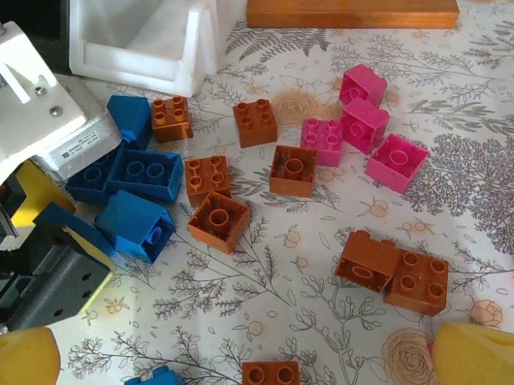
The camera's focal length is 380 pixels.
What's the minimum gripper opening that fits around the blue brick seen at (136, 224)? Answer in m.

About 0.049 m.

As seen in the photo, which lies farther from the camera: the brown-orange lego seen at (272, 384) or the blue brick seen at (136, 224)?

The blue brick.

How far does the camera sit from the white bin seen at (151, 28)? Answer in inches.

About 16.2 in.

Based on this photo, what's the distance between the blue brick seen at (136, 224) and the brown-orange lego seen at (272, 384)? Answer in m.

About 0.128 m.

